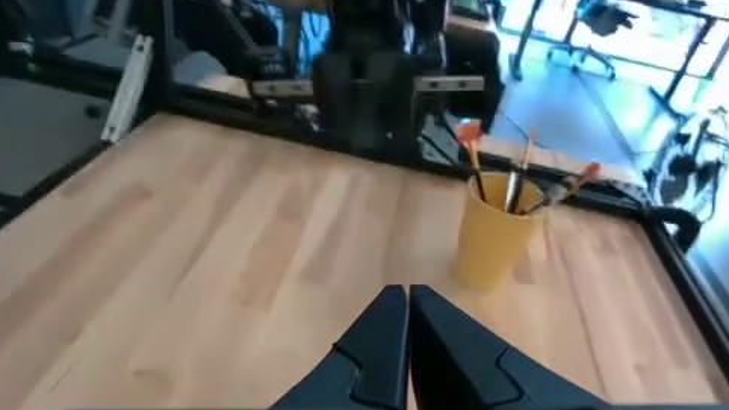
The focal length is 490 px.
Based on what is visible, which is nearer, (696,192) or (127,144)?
(127,144)

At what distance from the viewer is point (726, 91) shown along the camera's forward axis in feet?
13.363

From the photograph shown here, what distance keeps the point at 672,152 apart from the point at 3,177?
280.5 cm

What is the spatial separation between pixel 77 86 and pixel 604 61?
4471mm

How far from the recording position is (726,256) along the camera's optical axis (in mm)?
2328

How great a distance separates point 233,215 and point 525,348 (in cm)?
33.8

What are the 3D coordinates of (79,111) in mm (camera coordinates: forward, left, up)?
(2367, 1353, 444)

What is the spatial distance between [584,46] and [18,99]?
411.1cm

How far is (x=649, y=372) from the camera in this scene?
0.459m

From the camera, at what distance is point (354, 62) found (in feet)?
1.170

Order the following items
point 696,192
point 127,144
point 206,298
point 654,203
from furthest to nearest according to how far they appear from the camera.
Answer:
1. point 696,192
2. point 654,203
3. point 127,144
4. point 206,298

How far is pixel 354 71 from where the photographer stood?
14.05 inches

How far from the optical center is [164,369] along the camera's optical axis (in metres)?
0.377

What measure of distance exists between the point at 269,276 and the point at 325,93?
20.9 cm

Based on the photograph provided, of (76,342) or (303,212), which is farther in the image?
(303,212)

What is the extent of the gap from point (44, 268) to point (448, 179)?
0.502m

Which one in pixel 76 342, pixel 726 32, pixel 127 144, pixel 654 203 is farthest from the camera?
pixel 726 32

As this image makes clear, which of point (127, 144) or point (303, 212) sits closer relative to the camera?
point (303, 212)

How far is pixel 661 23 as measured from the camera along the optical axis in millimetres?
4048

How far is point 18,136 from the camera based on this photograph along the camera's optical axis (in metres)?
2.079

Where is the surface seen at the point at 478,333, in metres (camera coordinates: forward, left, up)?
(0.079, -0.019, -0.021)

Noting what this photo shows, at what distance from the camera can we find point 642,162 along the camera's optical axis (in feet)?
9.666

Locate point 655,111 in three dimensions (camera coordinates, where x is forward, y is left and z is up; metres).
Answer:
(3.876, -2.302, 0.739)
